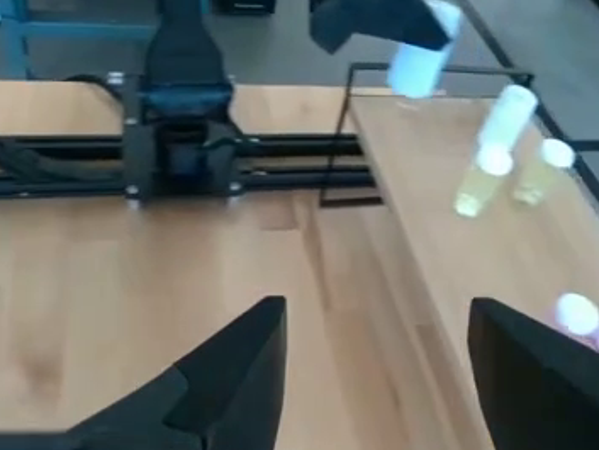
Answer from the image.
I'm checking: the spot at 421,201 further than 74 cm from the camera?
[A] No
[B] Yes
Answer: [A] No
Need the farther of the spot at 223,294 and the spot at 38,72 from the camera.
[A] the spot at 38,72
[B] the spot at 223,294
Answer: [A] the spot at 38,72
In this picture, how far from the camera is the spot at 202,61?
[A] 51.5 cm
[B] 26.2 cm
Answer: [A] 51.5 cm
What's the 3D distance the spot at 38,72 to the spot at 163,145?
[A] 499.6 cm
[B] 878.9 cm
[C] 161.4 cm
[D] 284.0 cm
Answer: [C] 161.4 cm
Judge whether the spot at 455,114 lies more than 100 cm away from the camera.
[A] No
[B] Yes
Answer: [A] No
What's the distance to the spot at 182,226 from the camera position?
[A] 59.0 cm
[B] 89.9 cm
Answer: [A] 59.0 cm
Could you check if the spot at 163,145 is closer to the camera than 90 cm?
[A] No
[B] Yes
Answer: [B] Yes
